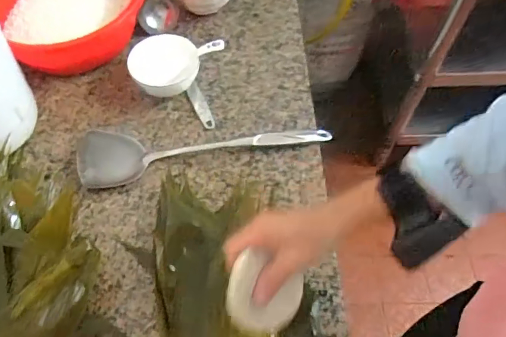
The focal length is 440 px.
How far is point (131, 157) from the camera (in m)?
0.633
